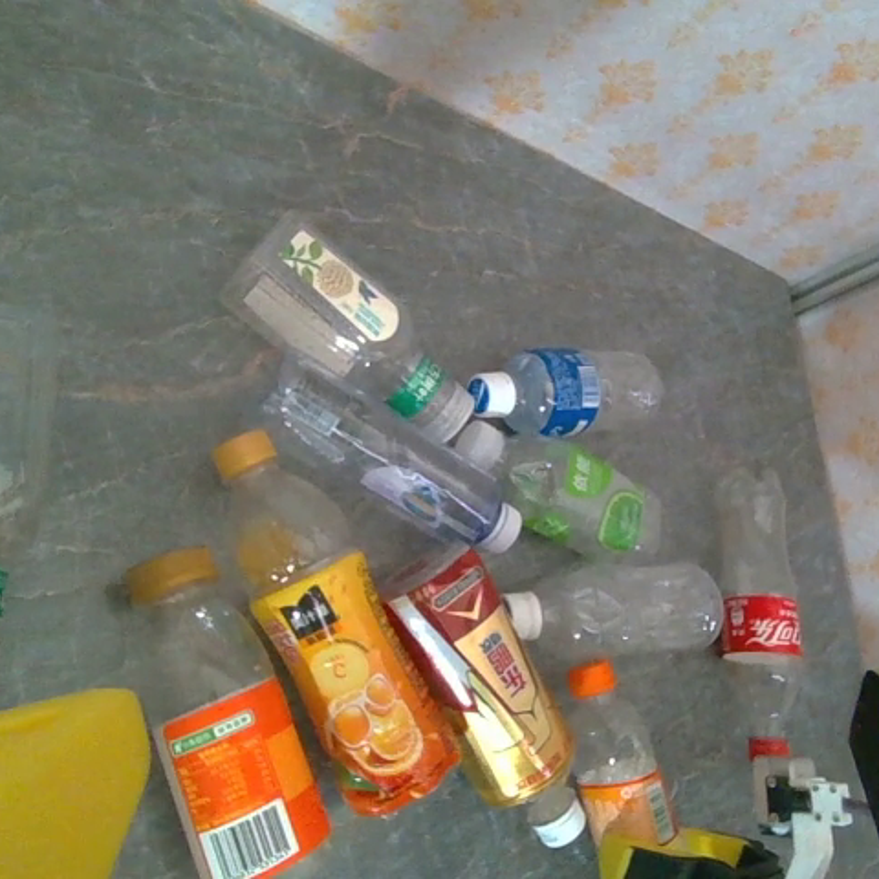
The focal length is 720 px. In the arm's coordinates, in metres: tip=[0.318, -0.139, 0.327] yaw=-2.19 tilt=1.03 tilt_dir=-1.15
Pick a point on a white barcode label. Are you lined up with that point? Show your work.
White barcode label: pixel (242, 850)
Going straight down, the gripper lands at: (65, 724)
Error right in the image ≈ 0.066 m
Error up in the image ≈ -0.050 m
Image right, in the arm's axes = (cos(yaw), sin(yaw)) = (cos(-2.19), sin(-2.19)) = (-0.580, -0.814)
Image up, in the arm's axes = (-sin(yaw), cos(yaw)) = (0.814, -0.580)
Move = error right × image right + error up × image up = 0.066 × (-0.580, -0.814) + (-0.050) × (0.814, -0.580) = (-0.079, -0.025) m
Goal = tip + move = (0.318, -0.139) + (-0.079, -0.025) = (0.239, -0.164) m
Distance to move = √((-0.079)² + (-0.025)²) = 0.083 m
Lined up (within 0.02 m)? 0.083 ≥ 0.02, so no
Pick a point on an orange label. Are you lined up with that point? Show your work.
Orange label: pixel (233, 759)
Going straight down, the gripper lands at: (65, 724)
Error right in the image ≈ 0.058 m
Error up in the image ≈ -0.014 m
Image right, in the arm's axes = (cos(yaw), sin(yaw)) = (cos(-2.19), sin(-2.19)) = (-0.580, -0.814)
Image up, in the arm's axes = (-sin(yaw), cos(yaw)) = (0.814, -0.580)
Move = error right × image right + error up × image up = 0.058 × (-0.580, -0.814) + (-0.014) × (0.814, -0.580) = (-0.045, -0.039) m
Goal = tip + move = (0.318, -0.139) + (-0.045, -0.039) = (0.273, -0.178) m
Distance to move = √((-0.045)² + (-0.039)²) = 0.060 m
Lined up (within 0.02 m)? 0.060 ≥ 0.02, so no
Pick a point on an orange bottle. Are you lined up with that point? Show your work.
Orange bottle: pixel (379, 724)
Going straight down, the gripper lands at: (65, 724)
Error right in the image ≈ 0.128 m
Error up in the image ≈ 0.000 m
Image right, in the arm's axes = (cos(yaw), sin(yaw)) = (cos(-2.19), sin(-2.19)) = (-0.580, -0.814)
Image up, in the arm's axes = (-sin(yaw), cos(yaw)) = (0.814, -0.580)
Move = error right × image right + error up × image up = 0.128 × (-0.580, -0.814) + 0.000 × (0.814, -0.580) = (-0.074, -0.104) m
Goal = tip + move = (0.318, -0.139) + (-0.074, -0.104) = (0.244, -0.243) m
Distance to move = √((-0.074)² + (-0.104)²) = 0.128 m
Lined up (within 0.02 m)? 0.128 ≥ 0.02, so no
